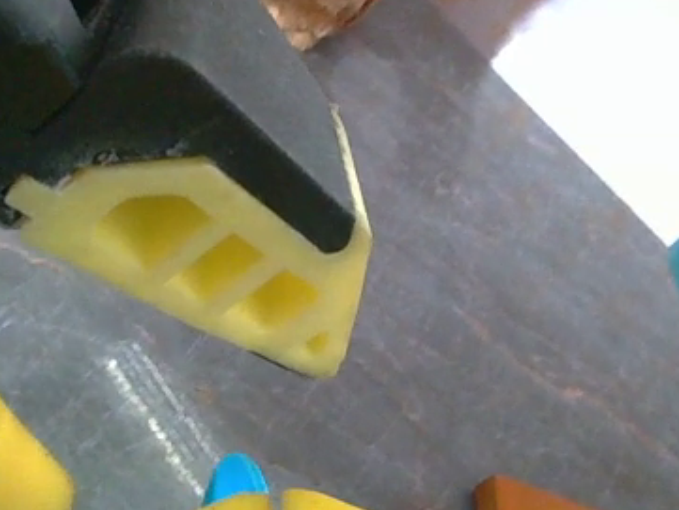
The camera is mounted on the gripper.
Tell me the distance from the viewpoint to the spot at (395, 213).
525 mm
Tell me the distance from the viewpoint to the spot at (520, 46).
750 mm
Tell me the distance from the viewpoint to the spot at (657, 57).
677 mm
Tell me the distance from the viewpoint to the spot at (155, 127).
68 mm
